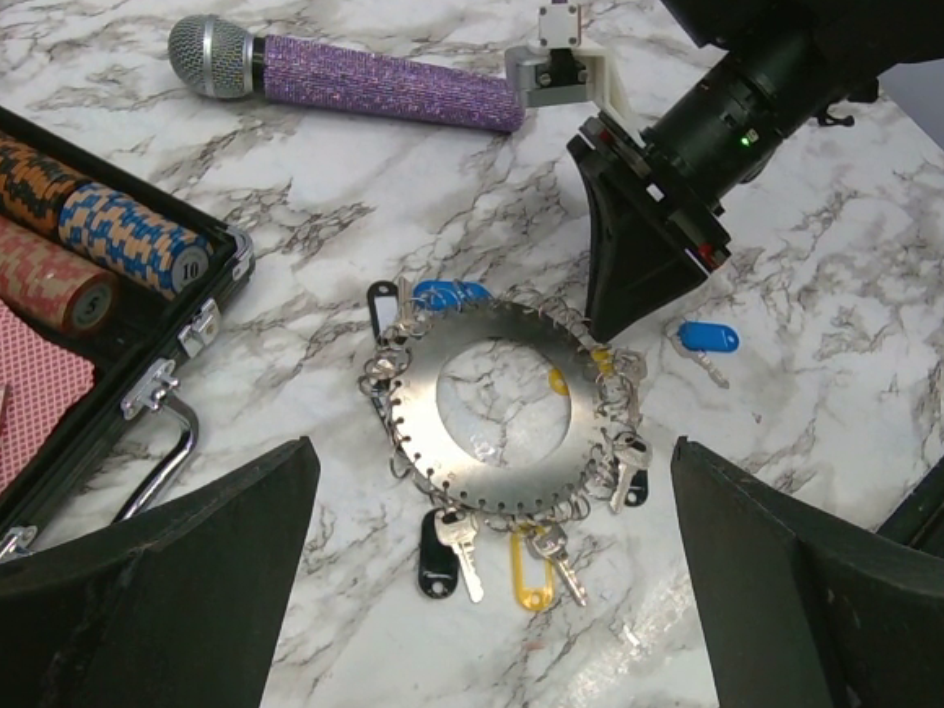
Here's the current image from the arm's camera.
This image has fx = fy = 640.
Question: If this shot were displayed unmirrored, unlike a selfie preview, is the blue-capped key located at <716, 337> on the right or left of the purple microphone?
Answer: right

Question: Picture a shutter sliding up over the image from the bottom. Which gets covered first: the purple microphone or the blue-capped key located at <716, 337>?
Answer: the blue-capped key

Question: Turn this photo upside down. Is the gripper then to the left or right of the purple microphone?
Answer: left

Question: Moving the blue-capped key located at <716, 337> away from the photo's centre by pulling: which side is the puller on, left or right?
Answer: right

